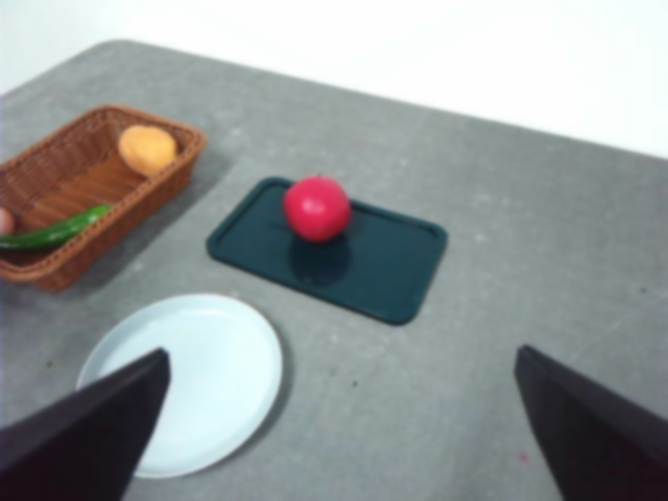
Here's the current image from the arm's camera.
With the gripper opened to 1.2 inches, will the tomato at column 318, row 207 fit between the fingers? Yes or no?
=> no
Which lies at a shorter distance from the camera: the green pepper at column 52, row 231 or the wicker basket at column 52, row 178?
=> the green pepper
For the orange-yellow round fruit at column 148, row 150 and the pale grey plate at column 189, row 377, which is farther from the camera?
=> the orange-yellow round fruit
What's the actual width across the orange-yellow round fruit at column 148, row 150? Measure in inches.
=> 2.9 inches
